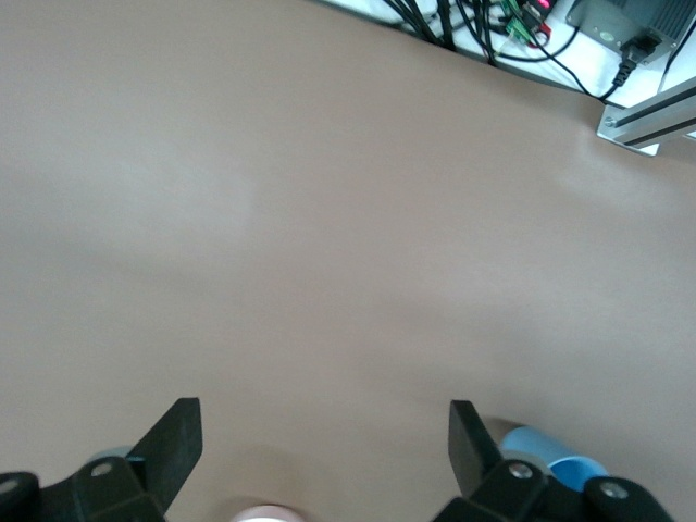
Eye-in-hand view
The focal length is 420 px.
Taking depth into account, the spot at <154, 82> and the spot at <477, 368> are 51.7 cm apart.
The camera sees the spot at <88, 191> at a depth of 49.2 cm.
In this image, the depth of the spot at <377, 433> is roughly 51.8 cm.
The 3D distance between the spot at <538, 56> and the spot at <88, 191> comes to 56.0 cm.
The spot at <377, 433> lies at a distance from the spot at <532, 373> of about 20.6 cm.
Along the camera's viewing axis, the spot at <477, 368> is 52.0 cm out.
The estimated depth of the spot at <532, 373> from the camera is 52.3 cm.
The spot at <538, 56> has a depth from the camera of 50.4 cm.
